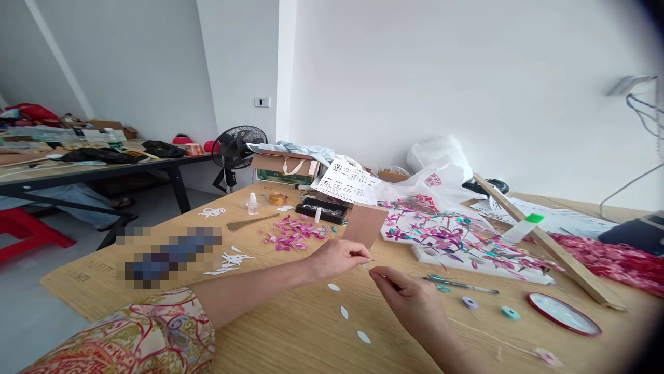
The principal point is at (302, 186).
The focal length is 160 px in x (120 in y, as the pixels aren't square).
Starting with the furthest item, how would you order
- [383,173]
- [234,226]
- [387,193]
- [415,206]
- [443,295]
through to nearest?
[383,173], [415,206], [387,193], [234,226], [443,295]

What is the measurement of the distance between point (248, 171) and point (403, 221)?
1216 mm

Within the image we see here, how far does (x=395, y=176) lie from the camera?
799 millimetres

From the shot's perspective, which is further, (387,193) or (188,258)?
(387,193)

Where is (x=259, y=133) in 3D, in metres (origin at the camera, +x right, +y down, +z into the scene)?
(-0.296, -0.481, 1.109)

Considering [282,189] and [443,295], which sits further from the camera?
[282,189]

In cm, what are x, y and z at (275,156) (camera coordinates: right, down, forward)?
(-12.4, -17.9, 73.4)

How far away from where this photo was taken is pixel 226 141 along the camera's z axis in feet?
3.31

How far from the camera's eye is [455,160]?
860 mm

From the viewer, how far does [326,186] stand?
0.64 meters

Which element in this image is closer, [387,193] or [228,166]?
[387,193]

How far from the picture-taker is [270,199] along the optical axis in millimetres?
615

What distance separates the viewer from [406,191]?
0.64 metres

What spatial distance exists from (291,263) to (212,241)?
25.5 cm

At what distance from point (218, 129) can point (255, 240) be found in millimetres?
1297

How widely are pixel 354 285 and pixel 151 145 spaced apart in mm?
1574

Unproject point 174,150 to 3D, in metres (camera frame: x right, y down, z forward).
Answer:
(-0.918, -0.340, 1.161)

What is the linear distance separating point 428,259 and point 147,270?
59.5cm

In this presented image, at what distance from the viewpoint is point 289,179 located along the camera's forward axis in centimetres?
79.8

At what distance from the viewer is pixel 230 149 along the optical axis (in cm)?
103.6

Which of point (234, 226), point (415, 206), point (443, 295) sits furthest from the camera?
point (415, 206)

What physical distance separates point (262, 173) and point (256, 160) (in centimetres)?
9.5

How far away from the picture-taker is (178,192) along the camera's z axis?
1235 mm
